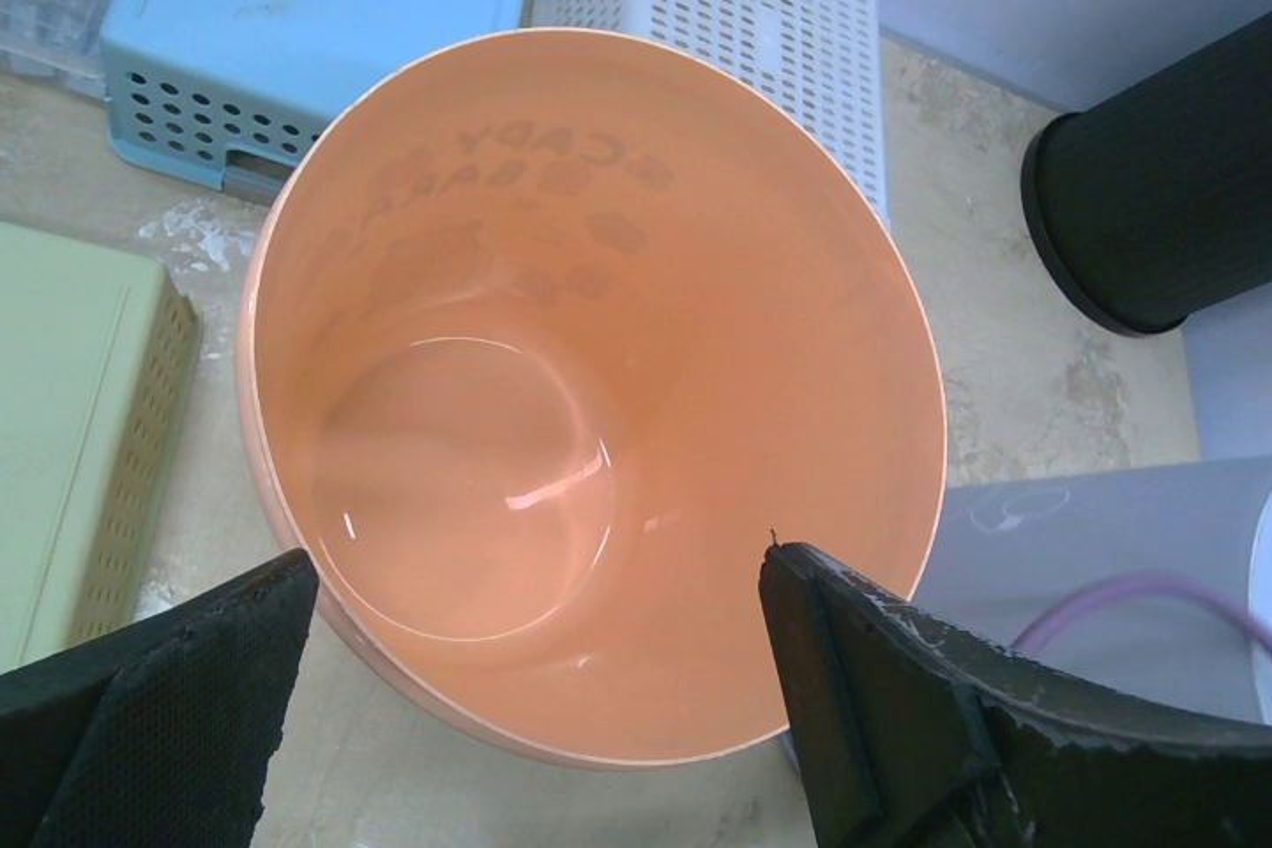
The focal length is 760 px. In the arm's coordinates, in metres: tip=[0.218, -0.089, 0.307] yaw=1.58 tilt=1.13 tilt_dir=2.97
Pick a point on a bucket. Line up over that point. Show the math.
Bucket: at (587, 366)
Spot straight below the gripper: (372, 608)
Gap right in the image ≈ 0.117 m
Gap up in the image ≈ 0.150 m
Image right, in the arm's axes = (cos(yaw), sin(yaw)) = (cos(1.58), sin(1.58)) = (-0.009, 1.000)
Image up, in the arm's axes = (-sin(yaw), cos(yaw)) = (-1.000, -0.009)
Move = gap right * image right + gap up * image up = 0.117 * (-0.009, 1.000) + 0.150 * (-1.000, -0.009) = (-0.151, 0.116) m
Target = tip + move = (0.218, -0.089) + (-0.151, 0.116) = (0.067, 0.027) m
Length of the move = sqrt((-0.151)^2 + 0.116^2) = 0.190 m
Lined up before the move (within 0.02 m)? 0.190 >= 0.02, so no
